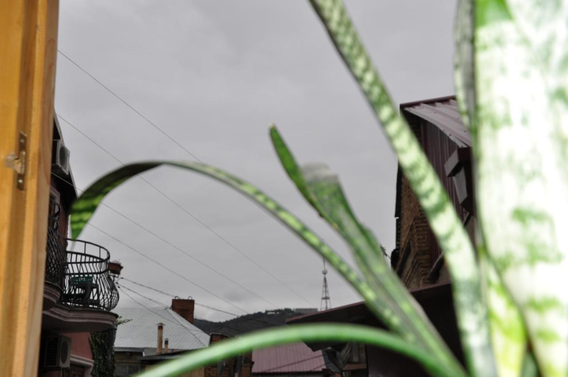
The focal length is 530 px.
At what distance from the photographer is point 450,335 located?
4.42 m

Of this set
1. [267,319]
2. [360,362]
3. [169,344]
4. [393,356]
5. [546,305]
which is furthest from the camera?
[267,319]

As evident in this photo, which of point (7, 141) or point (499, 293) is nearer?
point (499, 293)

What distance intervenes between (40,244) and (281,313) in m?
28.4

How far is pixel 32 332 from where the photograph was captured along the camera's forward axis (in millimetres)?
899

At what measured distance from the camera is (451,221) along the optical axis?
57cm

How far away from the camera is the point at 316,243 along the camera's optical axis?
1.91 feet

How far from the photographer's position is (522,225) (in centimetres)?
47

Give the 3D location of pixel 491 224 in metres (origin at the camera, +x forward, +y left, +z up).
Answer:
(0.49, -0.19, -0.03)

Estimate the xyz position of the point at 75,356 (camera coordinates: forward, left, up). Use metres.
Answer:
(11.95, 4.67, -3.76)

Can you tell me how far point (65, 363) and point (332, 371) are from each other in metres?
16.1

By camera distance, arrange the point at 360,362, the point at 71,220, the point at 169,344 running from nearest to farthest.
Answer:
the point at 71,220
the point at 360,362
the point at 169,344

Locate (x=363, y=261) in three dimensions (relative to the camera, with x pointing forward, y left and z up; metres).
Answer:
(0.57, -0.09, -0.08)

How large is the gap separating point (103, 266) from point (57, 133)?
8.71ft

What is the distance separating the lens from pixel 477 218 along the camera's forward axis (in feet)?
1.97

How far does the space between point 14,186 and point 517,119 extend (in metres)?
0.82

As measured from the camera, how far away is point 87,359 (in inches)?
508

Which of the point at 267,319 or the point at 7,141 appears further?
the point at 267,319

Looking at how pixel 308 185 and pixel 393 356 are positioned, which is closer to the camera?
pixel 308 185

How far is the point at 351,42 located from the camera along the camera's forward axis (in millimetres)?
617

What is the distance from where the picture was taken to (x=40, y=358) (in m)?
10.4

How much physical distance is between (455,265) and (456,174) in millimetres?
3035

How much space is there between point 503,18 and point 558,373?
33cm
